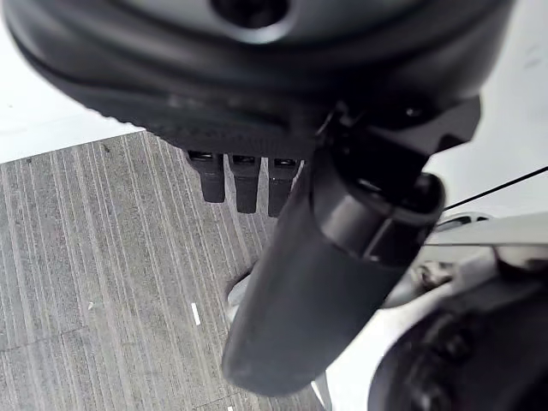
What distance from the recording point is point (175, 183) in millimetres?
655

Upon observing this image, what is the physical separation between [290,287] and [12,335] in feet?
2.684

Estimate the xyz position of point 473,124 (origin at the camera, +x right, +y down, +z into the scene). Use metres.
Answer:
(0.051, -0.025, 0.071)

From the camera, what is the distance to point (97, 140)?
657mm

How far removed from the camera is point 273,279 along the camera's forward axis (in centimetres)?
6.5

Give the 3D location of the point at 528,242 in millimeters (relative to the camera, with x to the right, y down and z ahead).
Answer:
(67, 7, 72)

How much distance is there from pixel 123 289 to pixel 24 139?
406 mm

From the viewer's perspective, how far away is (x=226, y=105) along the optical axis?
0.052 m

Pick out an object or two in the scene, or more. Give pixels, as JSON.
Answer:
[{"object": "striped floor", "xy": [95, 248]}]

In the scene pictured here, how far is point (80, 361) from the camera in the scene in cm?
56.7

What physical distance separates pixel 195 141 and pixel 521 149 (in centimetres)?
27.8

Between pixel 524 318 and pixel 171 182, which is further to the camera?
pixel 171 182

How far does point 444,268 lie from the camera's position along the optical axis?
0.086 metres

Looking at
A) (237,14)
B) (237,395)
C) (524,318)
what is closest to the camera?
(237,14)

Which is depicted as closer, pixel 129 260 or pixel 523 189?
pixel 523 189

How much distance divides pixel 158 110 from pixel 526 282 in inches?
3.94

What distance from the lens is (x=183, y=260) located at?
624mm

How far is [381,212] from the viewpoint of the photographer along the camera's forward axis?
0.159 ft
